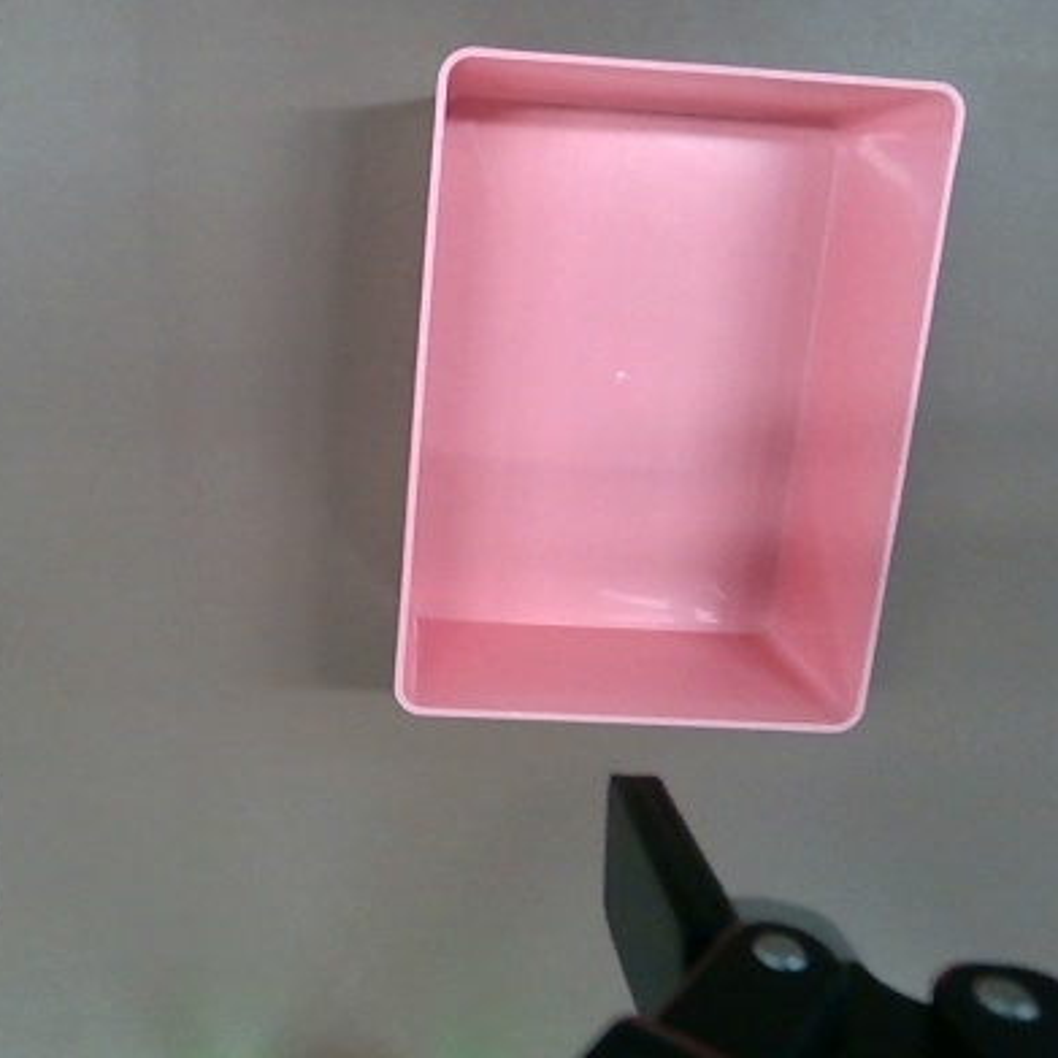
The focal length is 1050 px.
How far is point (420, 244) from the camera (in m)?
0.575
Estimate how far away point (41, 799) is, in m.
0.637
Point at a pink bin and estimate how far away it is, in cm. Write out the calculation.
Location: (680, 258)
Endpoints: (418, 378), (912, 416)
Apparent span = √((912 − 418)² + (416 − 378)²) = 495 px
Actual span ≈ 25.1 cm
Depth = focal length × actual span ÷ apparent span = 1050 × 25.1 ÷ 495 = 53.2 cm
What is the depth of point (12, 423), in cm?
59.0
